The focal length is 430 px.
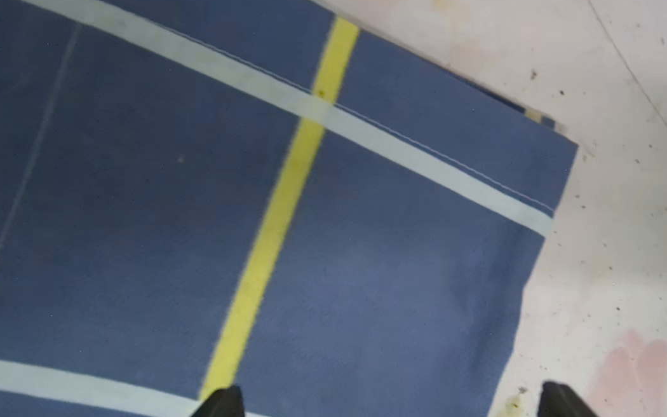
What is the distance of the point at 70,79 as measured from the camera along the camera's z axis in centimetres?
14.0

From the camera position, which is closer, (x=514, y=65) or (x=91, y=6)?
(x=91, y=6)

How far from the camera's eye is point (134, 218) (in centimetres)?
14.6

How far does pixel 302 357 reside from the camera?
0.549ft

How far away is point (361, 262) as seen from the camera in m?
0.165

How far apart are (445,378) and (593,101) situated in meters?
0.131

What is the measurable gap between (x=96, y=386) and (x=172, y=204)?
0.060 m

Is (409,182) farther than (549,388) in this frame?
Yes

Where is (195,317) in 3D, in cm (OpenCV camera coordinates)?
(-4.5, 3.4, 15.7)

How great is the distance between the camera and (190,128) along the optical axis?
0.148m

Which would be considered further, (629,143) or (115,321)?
(629,143)

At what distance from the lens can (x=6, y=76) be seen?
0.452ft

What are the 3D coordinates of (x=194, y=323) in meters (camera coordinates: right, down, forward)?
(-0.045, 0.036, 0.157)

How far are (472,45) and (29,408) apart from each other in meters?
0.191

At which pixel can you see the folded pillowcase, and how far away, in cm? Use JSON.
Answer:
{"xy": [160, 206], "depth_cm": 14.7}

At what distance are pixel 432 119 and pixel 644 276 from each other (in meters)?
0.135

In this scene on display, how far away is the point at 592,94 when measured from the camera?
176 millimetres

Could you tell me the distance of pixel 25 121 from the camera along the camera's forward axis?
138 millimetres
